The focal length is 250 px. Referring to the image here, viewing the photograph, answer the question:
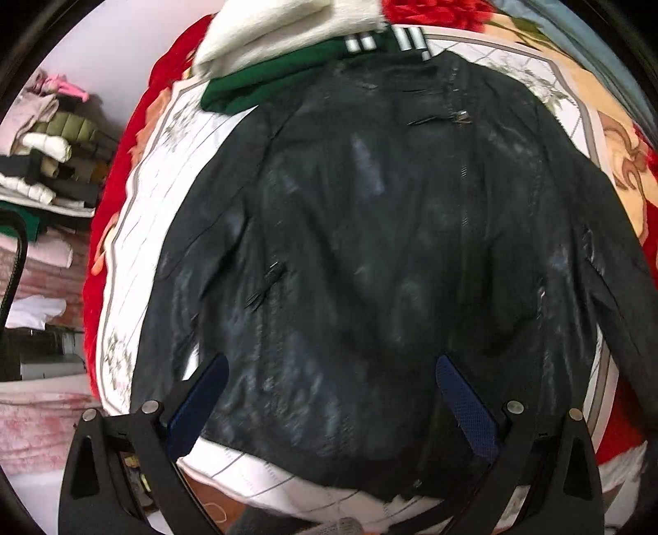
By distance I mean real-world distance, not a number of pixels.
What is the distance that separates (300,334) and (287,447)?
13.8cm

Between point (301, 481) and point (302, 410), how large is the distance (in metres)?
0.110

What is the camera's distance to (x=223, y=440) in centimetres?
26.5

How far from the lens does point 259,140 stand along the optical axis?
30.3 centimetres

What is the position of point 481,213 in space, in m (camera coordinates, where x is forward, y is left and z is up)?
(0.210, -0.149, 0.060)

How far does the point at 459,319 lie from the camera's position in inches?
8.13

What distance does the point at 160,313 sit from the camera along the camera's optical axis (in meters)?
0.323

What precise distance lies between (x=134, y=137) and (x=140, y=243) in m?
0.412

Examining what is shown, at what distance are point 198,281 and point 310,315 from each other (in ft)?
0.529

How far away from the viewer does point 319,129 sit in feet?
0.906

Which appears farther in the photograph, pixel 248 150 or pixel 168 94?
pixel 168 94

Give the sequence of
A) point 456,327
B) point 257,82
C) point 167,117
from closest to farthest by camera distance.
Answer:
point 456,327
point 257,82
point 167,117

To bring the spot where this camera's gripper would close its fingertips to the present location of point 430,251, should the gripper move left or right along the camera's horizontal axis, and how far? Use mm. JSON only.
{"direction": "right", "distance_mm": 95}

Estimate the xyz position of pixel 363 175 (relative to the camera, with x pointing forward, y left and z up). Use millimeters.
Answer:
(253, -36, 106)

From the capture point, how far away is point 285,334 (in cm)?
25.3

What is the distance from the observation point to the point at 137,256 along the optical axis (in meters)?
0.427

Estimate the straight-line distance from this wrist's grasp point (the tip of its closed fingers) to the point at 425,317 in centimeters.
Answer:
12.4

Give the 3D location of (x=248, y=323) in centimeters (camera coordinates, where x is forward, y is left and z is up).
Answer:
(26.9, 9.0, -5.4)

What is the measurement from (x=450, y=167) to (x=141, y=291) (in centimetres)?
55.9

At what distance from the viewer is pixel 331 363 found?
23.6 cm

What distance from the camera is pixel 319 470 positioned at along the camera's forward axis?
0.729ft

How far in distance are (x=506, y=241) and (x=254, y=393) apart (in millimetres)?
310

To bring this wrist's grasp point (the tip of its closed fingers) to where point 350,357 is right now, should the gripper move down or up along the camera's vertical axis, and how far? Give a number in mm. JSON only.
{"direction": "down", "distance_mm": 43}

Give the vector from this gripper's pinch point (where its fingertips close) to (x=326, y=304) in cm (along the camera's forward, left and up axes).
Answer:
(11.6, 0.3, 0.6)

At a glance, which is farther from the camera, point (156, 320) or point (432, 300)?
point (156, 320)

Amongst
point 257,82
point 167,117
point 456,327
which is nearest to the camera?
point 456,327

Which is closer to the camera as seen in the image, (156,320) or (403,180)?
(403,180)
